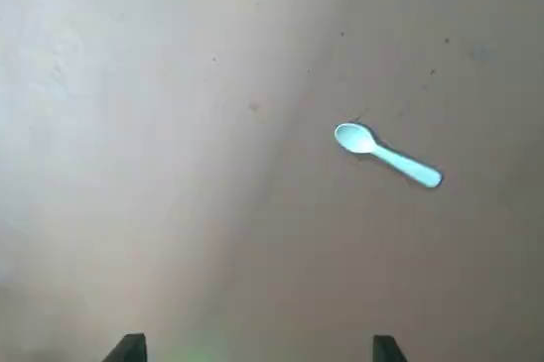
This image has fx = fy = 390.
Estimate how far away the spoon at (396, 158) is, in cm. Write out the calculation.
Real size ≈ 16.0 cm
Edges: (336, 128), (440, 180)
Size in the image = √((440 - 336)² + (180 - 128)²) = 116 px
Depth = focal length × real size / size in the image = 390 × 16.0 / 116 = 53.8 cm
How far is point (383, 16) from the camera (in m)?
0.444
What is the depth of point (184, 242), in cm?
57.5
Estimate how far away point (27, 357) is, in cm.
68.5
